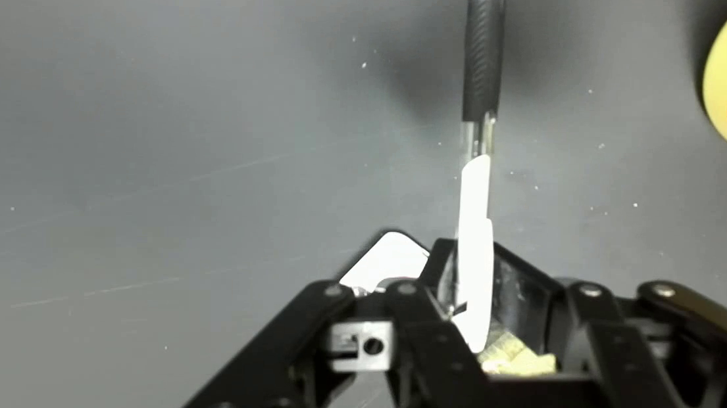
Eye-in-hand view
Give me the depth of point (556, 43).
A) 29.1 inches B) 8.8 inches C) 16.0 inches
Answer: B)
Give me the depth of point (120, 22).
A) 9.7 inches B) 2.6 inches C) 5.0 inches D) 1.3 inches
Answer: A)
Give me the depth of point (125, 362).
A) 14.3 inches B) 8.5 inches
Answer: A)
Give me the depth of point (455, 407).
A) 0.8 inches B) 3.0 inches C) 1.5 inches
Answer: B)
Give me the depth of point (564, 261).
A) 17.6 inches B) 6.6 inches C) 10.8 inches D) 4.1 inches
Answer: C)
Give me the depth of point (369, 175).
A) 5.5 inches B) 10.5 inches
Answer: B)
